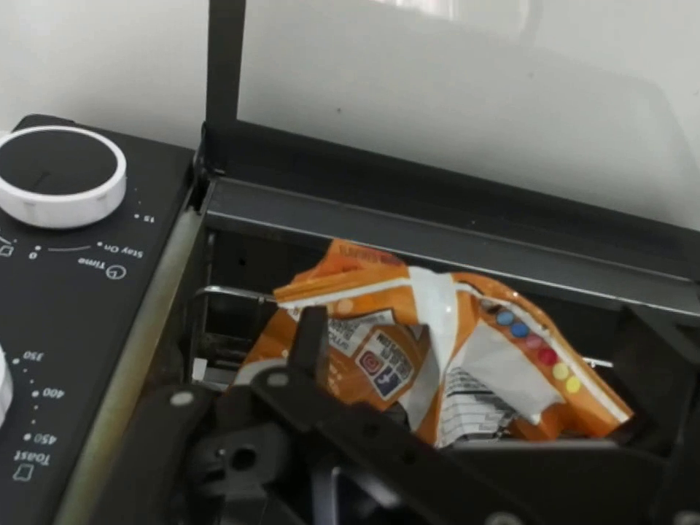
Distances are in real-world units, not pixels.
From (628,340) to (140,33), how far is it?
0.752ft

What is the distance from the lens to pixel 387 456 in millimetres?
85

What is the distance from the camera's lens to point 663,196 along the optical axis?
0.237 meters

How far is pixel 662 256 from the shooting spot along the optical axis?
26.4 cm

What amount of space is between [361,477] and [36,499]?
0.103 meters

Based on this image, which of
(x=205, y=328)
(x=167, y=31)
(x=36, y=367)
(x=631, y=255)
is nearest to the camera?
(x=36, y=367)

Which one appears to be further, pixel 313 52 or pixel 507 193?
pixel 507 193

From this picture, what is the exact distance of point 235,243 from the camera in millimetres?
244

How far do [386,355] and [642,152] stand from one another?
144mm

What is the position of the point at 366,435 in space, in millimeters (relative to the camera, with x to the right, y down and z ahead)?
(3, 29, 89)

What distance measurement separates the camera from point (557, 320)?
0.880 feet

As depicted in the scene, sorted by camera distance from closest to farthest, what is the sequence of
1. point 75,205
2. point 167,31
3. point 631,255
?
point 75,205 → point 167,31 → point 631,255

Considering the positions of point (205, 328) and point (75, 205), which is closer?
point (75, 205)

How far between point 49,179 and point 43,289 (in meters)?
0.039

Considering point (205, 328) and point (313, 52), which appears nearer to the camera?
point (313, 52)

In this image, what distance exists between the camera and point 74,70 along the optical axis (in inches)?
9.86

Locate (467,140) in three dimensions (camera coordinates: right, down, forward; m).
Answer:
(0.050, -0.052, 0.225)

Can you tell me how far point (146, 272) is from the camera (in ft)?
0.644

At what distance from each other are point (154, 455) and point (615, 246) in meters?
0.240

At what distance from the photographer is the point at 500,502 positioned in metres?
0.071

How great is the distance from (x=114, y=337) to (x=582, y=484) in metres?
0.146

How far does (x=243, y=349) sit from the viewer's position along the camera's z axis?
0.984 feet

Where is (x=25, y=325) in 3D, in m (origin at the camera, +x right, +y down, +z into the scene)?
(-0.100, 0.020, 0.170)
